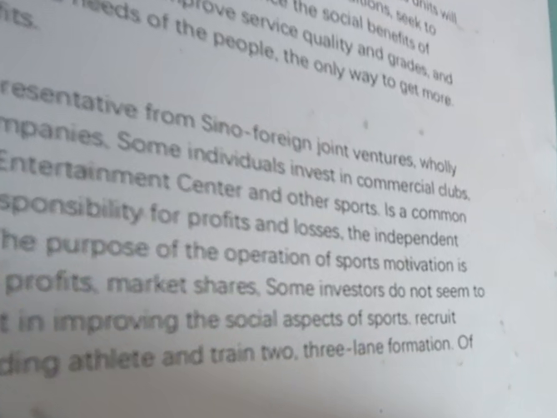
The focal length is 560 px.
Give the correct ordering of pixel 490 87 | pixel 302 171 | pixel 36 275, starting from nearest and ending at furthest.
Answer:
1. pixel 36 275
2. pixel 302 171
3. pixel 490 87

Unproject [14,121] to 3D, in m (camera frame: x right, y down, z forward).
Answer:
(-0.037, -0.011, 0.100)

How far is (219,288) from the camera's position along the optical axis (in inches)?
4.05

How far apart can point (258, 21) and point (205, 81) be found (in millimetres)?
18

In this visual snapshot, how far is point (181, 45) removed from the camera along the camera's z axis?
11.3 cm

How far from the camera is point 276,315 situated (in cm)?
10.5

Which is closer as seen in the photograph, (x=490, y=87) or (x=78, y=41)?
(x=78, y=41)

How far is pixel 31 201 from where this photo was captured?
0.097 meters

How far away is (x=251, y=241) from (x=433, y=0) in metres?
0.077

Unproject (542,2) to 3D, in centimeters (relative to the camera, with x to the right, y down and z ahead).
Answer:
(7.8, -5.8, 16.0)

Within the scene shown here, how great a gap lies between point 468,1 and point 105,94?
93mm

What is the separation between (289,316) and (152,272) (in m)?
0.024

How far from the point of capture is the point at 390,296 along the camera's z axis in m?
0.114

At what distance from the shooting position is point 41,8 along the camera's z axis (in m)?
0.106

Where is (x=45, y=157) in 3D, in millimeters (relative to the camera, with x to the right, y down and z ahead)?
(-33, -6, 100)

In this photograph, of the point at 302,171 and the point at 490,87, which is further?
the point at 490,87

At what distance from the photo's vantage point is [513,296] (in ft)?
0.416

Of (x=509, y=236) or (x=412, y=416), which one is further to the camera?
(x=509, y=236)

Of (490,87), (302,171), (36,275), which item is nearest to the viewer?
(36,275)

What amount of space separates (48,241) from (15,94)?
0.021 meters

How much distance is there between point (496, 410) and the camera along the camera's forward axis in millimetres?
116

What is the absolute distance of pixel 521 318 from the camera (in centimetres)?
12.6

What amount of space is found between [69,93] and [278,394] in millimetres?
56
